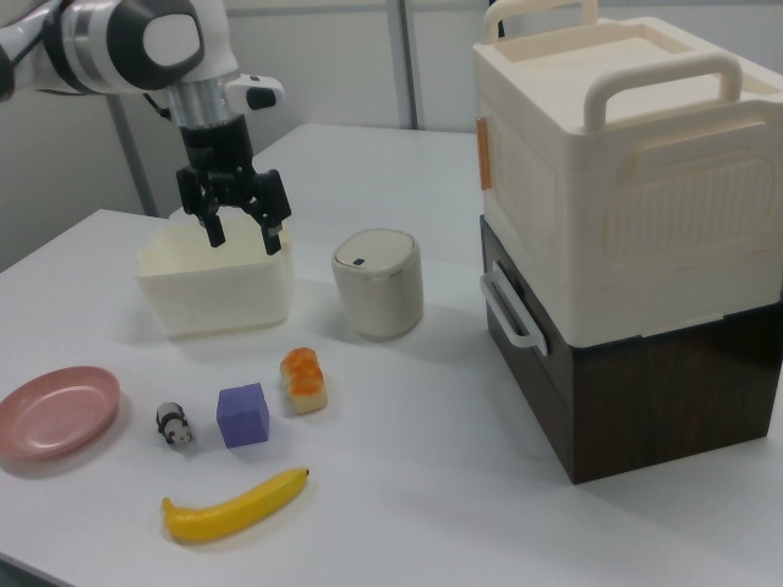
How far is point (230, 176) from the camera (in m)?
0.873
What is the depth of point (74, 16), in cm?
71.6
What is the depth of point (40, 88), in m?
0.762
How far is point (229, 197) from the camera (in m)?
0.879
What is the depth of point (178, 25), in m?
0.728
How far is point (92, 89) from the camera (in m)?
0.758
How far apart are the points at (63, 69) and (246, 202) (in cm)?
23.7
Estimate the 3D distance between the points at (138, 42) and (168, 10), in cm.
4.7
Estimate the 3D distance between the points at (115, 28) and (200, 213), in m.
0.279
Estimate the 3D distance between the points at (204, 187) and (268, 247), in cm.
10.7
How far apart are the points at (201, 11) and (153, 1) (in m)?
0.065
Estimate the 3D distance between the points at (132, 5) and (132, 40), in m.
0.034
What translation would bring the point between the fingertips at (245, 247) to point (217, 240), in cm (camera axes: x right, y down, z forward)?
-3.9, -1.0, 1.6
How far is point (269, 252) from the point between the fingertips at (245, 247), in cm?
5.0
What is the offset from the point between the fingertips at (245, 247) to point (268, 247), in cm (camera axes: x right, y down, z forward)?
3.5, 0.2, -3.7
